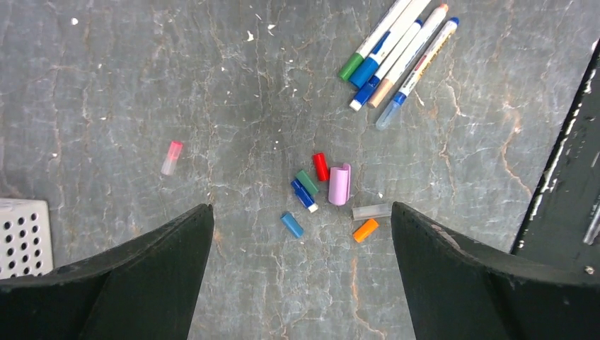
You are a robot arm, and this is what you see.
Depth-wise, along the approach, the orange cap @ (361, 234) lies in front of the fingers by 8.4 centimetres.
Measured from the fingertips, the white basket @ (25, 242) is 37.7 centimetres away.
Distance from the claw tips to the pink cap @ (338, 173) is estimated at 18.2 centimetres.
The lateral correction needed for the orange cap @ (361, 234) is to the right.
